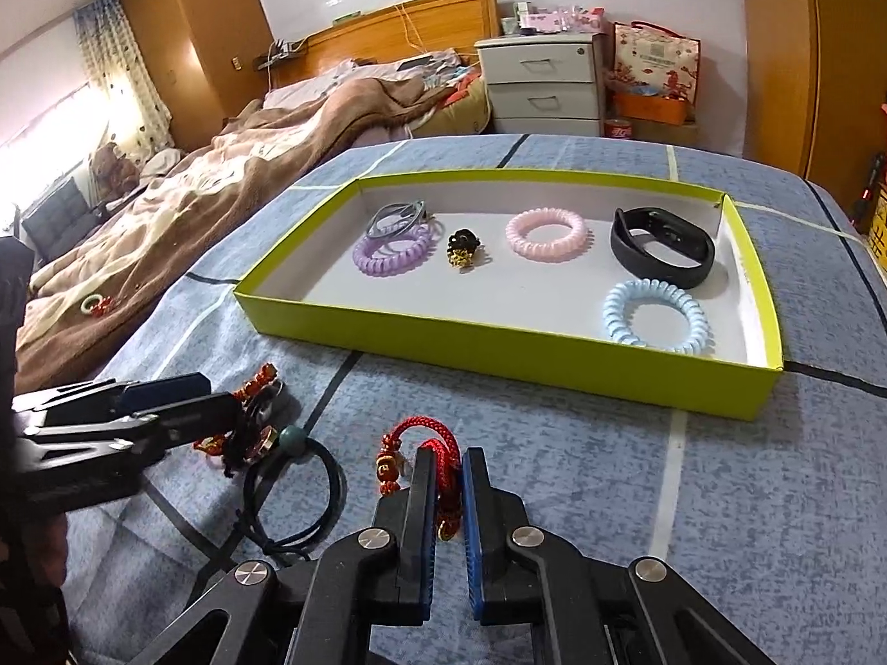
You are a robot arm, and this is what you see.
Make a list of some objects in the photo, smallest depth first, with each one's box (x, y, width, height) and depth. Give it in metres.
- black cord bracelet: [237, 432, 108, 133], 0.134 m
- light blue coil hair tie: [603, 279, 107, 76], 0.169 m
- yellow-green box: [235, 169, 547, 251], 0.191 m
- black smart band: [611, 207, 104, 83], 0.192 m
- black gold hair claw: [447, 228, 34, 41], 0.223 m
- pink coil hair tie: [505, 208, 83, 54], 0.238 m
- purple coil hair tie: [352, 224, 80, 53], 0.249 m
- brown blanket: [16, 78, 435, 315], 1.018 m
- white drawer cabinet: [476, 33, 129, 103], 1.028 m

